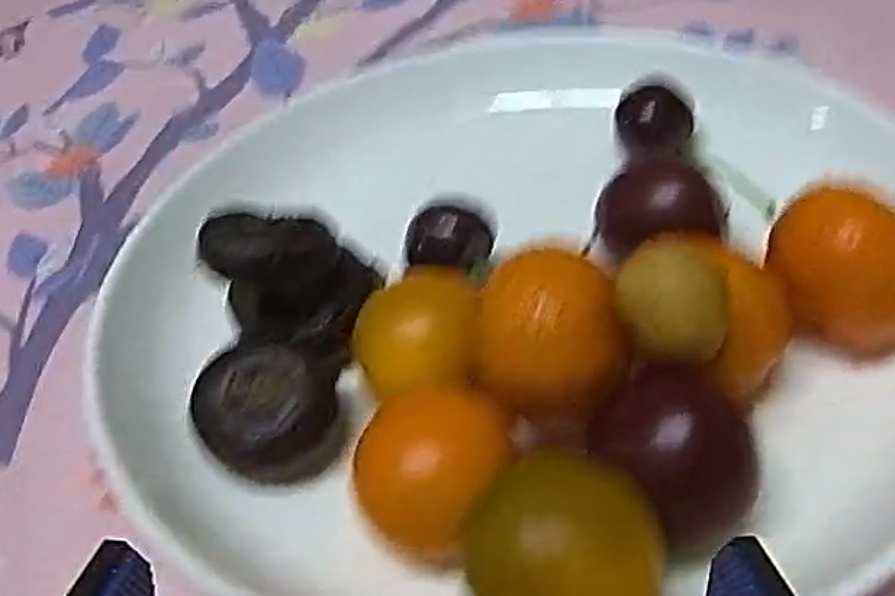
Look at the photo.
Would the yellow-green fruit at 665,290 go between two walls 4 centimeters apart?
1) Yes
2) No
1
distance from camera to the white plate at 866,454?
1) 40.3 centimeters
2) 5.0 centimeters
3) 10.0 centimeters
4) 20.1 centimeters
4
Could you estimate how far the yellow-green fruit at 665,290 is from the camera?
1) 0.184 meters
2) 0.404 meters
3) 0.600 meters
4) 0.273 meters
1
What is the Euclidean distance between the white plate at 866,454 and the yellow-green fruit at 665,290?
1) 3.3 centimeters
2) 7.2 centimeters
2
